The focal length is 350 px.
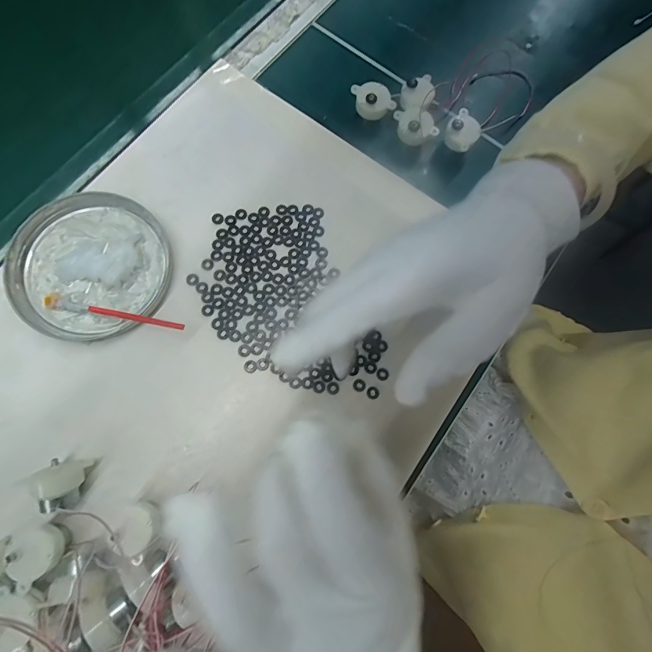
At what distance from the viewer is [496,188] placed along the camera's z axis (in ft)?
0.651

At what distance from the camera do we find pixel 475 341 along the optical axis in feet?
0.545

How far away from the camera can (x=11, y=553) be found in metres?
0.235

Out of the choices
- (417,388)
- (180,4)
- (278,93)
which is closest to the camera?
(417,388)

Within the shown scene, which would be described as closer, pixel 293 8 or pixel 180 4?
pixel 293 8

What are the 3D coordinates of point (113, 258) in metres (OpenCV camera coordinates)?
(-0.181, -0.058, 0.299)

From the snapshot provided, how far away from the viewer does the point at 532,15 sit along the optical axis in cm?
39.4

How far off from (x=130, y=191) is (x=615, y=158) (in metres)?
0.358

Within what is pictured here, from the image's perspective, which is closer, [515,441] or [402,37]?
[515,441]

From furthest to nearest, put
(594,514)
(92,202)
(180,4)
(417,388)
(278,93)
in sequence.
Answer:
(180,4) > (278,93) > (92,202) > (594,514) > (417,388)

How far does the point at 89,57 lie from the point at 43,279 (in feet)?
2.396

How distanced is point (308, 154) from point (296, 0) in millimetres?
188

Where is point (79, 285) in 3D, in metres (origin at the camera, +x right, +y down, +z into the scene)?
(-0.214, -0.035, 0.304)

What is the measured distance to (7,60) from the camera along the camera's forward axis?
69.4 centimetres

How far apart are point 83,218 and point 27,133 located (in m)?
0.715

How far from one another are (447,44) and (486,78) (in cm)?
5.7

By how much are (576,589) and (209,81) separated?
495 mm

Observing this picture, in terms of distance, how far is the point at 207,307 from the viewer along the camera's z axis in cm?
30.6

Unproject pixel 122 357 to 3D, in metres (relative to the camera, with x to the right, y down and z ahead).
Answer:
(-0.172, 0.026, 0.295)

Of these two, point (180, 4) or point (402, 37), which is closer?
point (402, 37)

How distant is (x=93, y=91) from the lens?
0.781 meters

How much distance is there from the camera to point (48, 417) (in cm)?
28.1

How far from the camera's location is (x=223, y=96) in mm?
348
